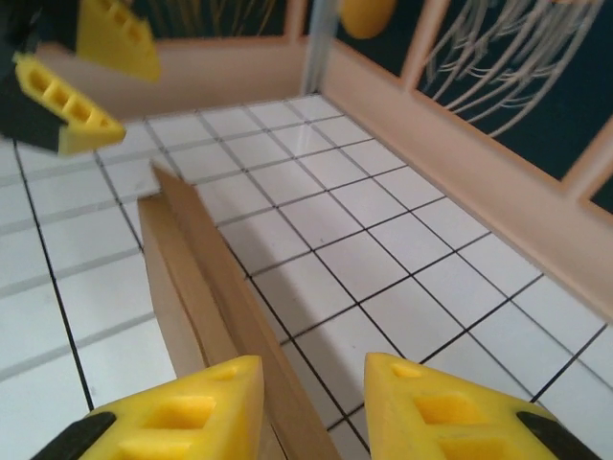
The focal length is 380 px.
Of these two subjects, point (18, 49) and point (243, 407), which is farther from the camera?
point (18, 49)

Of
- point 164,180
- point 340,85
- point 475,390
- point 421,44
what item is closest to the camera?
point 475,390

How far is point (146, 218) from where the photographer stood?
30.3 centimetres

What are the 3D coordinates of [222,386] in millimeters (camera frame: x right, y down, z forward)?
(-16, 30, 73)

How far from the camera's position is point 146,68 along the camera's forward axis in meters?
0.265

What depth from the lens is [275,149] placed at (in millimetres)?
689

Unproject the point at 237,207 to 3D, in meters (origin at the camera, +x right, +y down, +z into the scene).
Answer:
(-0.103, -0.039, 0.563)

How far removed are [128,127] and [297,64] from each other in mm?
415

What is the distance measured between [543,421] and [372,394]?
0.034m

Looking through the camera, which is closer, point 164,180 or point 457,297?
point 164,180

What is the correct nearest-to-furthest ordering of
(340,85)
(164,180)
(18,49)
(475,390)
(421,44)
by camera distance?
1. (475,390)
2. (18,49)
3. (164,180)
4. (421,44)
5. (340,85)

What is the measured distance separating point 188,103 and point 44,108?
601 mm

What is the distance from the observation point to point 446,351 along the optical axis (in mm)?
447

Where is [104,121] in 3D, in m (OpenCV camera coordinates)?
(-0.123, -0.069, 0.230)

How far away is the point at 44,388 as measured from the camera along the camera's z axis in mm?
345

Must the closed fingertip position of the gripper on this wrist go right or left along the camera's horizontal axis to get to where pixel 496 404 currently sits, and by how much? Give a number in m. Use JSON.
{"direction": "right", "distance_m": 0.031}

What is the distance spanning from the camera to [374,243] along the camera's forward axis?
0.558 m

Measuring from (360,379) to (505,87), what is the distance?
48.7cm

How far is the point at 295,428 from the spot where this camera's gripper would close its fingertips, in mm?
115

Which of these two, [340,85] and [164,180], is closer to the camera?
[164,180]

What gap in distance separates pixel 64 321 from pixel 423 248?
1.540ft

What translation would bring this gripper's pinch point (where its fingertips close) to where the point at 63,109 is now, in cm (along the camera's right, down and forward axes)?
(-13.8, -10.4, 11.6)

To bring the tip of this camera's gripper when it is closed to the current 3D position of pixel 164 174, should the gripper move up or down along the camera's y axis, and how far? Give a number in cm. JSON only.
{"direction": "up", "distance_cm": 8.2}

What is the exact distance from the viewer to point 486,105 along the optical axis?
2.005ft

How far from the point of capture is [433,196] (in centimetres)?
66.6

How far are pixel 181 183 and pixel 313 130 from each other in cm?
49.2

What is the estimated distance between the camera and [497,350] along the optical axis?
1.509 ft
